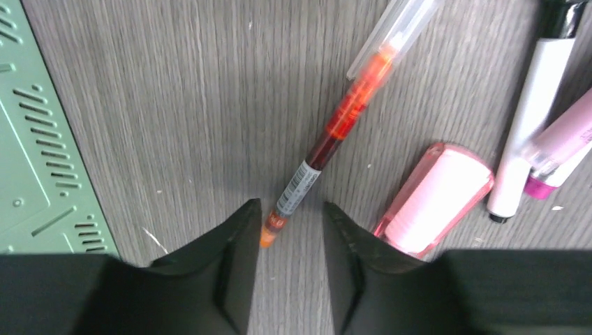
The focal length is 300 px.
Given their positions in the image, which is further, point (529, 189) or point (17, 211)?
point (17, 211)

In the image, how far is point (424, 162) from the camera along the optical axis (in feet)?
0.403

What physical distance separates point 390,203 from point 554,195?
2.55 inches

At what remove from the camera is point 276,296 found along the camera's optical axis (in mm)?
192

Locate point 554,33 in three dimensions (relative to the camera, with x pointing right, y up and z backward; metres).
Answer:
(0.080, 0.042, -0.093)

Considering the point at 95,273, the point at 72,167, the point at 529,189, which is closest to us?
the point at 95,273

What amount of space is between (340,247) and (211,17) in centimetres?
10.5

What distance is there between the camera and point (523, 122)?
106 mm

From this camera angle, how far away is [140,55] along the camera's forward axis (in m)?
0.140

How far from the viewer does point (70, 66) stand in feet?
0.500

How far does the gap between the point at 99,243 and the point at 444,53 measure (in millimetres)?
224

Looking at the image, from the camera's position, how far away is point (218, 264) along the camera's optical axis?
2.78 inches

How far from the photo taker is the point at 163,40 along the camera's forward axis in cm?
13.4

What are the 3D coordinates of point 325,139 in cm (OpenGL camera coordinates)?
(1.3, 1.2, -12.9)

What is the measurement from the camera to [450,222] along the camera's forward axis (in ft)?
0.410

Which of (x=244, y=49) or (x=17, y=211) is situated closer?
(x=244, y=49)

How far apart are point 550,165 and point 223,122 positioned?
0.133 m

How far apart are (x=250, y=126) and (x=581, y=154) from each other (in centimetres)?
12.8

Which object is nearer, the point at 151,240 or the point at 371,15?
the point at 371,15

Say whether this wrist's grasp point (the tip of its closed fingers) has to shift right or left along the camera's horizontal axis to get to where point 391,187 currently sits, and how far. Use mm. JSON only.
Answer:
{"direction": "right", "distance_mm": 47}

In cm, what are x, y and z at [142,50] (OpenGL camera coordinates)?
(-7.1, 5.4, -13.8)

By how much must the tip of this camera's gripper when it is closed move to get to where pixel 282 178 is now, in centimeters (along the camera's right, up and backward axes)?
(-0.4, 1.3, -0.2)

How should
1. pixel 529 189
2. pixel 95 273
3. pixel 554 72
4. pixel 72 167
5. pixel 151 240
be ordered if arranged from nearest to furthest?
pixel 95 273 < pixel 554 72 < pixel 529 189 < pixel 72 167 < pixel 151 240

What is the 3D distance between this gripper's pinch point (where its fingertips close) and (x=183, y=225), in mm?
76

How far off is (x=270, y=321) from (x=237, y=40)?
0.175m

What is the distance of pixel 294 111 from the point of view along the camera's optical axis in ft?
0.439

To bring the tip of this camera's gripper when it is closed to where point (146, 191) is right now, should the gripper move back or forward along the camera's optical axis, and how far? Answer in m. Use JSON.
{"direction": "forward", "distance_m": 0.030}
